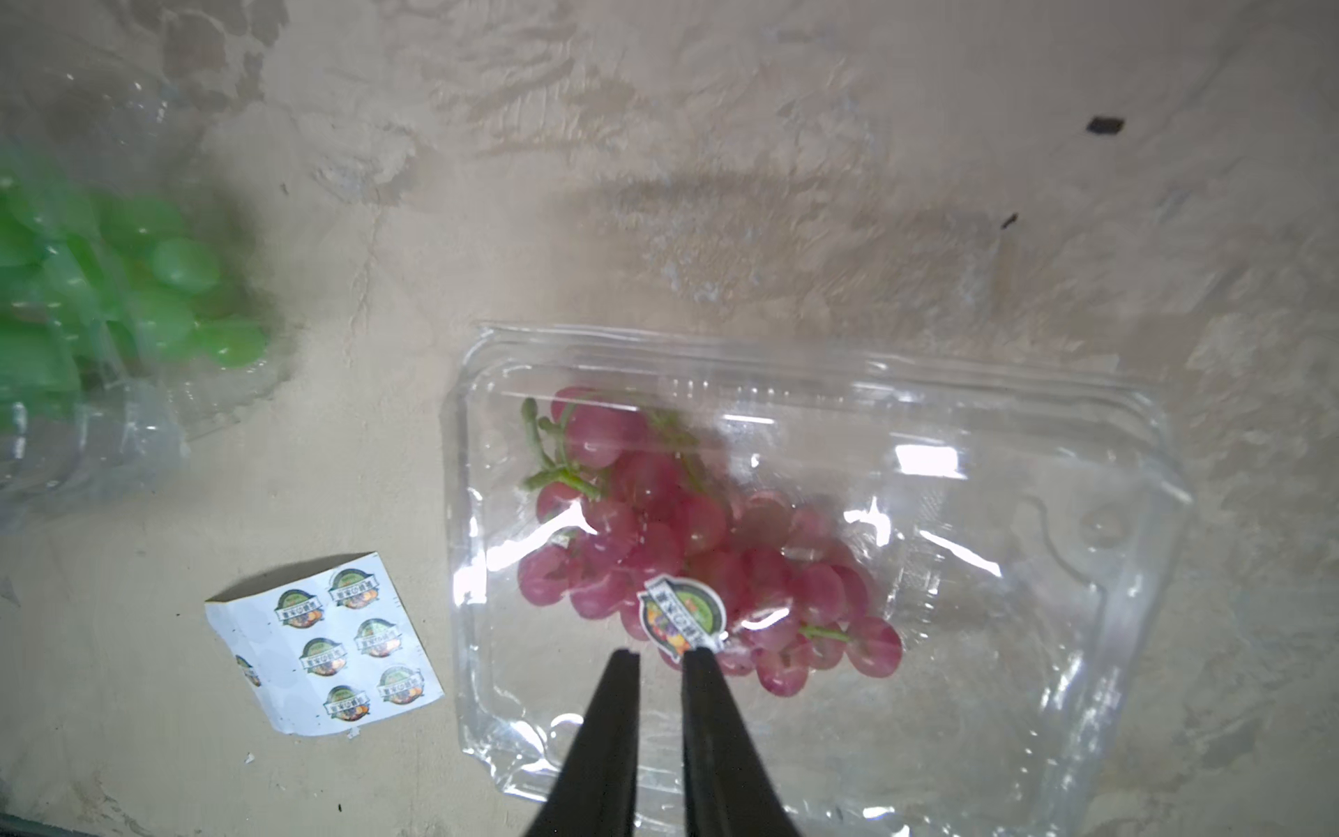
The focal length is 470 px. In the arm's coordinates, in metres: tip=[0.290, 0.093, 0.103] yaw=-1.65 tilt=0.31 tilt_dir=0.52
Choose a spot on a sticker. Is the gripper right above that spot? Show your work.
Sticker: pixel (682, 616)
Spot straight below the gripper: (700, 528)
Gap right in the picture ≈ -0.003 m
Gap up in the picture ≈ -0.023 m
Picture right, in the arm's axes = (cos(yaw), sin(yaw)) = (cos(-1.65), sin(-1.65)) = (-0.079, -0.997)
Picture up, in the arm's axes = (-sin(yaw), cos(yaw)) = (0.997, -0.079)
Move = gap right · picture right + gap up · picture up = -0.003 · (-0.079, -0.997) + (-0.023) · (0.997, -0.079) = (-0.023, 0.005) m
Target = tip + move = (0.290, 0.093) + (-0.023, 0.005) = (0.267, 0.098) m
Length of the move = √((-0.023)² + 0.005²) = 0.024 m
Lined up (within 0.02 m)? 0.024 ≥ 0.02, so no
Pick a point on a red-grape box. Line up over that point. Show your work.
Red-grape box: pixel (942, 543)
Spot straight below the gripper: (700, 528)
Gap right in the picture ≈ 0.087 m
Gap up in the picture ≈ -0.009 m
Picture right, in the arm's axes = (cos(yaw), sin(yaw)) = (cos(-1.65), sin(-1.65)) = (-0.079, -0.997)
Picture up, in the arm's axes = (-sin(yaw), cos(yaw)) = (0.997, -0.079)
Move = gap right · picture right + gap up · picture up = 0.087 · (-0.079, -0.997) + (-0.009) · (0.997, -0.079) = (-0.016, -0.086) m
Target = tip + move = (0.290, 0.093) + (-0.016, -0.086) = (0.274, 0.007) m
Length of the move = √((-0.016)² + (-0.086)²) = 0.087 m
Already lined up (within 0.02 m)? 0.087 ≥ 0.02, so no
